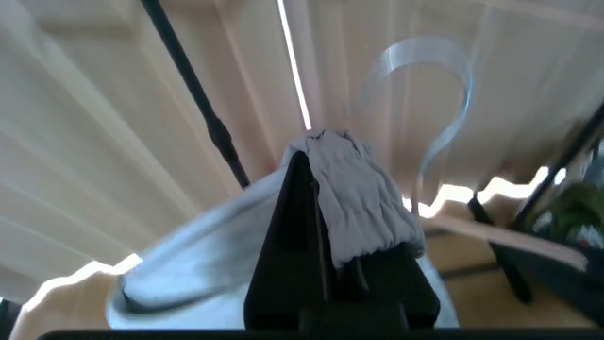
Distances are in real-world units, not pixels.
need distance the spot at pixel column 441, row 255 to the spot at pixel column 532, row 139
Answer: The Euclidean distance from the spot at pixel column 441, row 255 to the spot at pixel column 532, row 139 measures 50.5 centimetres.
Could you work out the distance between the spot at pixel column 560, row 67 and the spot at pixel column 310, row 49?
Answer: The straight-line distance between the spot at pixel column 560, row 67 and the spot at pixel column 310, row 49 is 67.2 centimetres.
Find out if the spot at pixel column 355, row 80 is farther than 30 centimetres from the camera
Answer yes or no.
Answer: yes
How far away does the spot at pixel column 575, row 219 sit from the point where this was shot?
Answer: The spot at pixel column 575, row 219 lies at roughly 69.7 centimetres from the camera.
